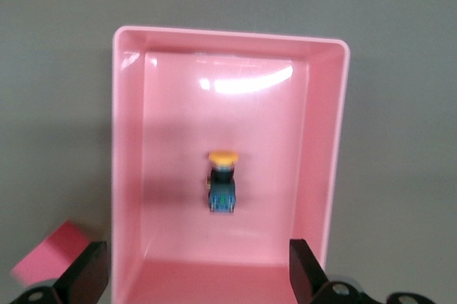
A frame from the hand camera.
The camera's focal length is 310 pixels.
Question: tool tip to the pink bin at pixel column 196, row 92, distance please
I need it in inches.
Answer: About 10.8 inches.

